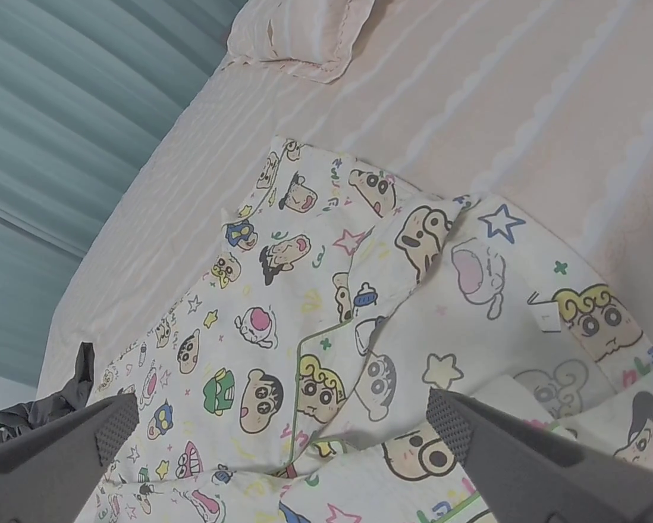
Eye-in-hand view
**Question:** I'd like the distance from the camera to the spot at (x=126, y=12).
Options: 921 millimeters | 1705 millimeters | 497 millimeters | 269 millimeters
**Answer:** 921 millimeters

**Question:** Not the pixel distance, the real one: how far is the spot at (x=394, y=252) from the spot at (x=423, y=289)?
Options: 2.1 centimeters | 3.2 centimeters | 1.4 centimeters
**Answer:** 3.2 centimeters

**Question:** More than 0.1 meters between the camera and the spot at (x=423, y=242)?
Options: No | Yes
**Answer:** Yes

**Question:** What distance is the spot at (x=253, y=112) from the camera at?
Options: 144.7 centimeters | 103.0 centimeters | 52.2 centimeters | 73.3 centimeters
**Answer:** 52.2 centimeters

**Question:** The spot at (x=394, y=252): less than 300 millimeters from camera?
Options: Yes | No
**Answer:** Yes

